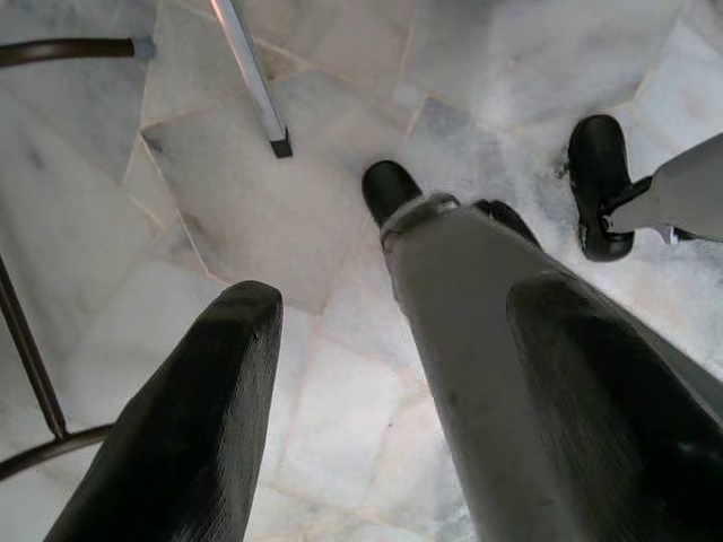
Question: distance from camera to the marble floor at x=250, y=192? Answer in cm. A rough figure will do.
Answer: 60 cm

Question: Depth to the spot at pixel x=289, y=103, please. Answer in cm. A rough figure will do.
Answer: 58 cm

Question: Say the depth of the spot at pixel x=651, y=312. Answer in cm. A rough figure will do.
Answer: 64 cm

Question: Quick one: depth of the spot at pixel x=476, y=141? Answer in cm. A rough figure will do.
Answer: 59 cm

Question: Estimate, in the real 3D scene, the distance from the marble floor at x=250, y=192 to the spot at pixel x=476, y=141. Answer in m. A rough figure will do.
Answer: 0.30 m

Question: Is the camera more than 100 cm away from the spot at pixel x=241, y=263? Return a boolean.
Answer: false

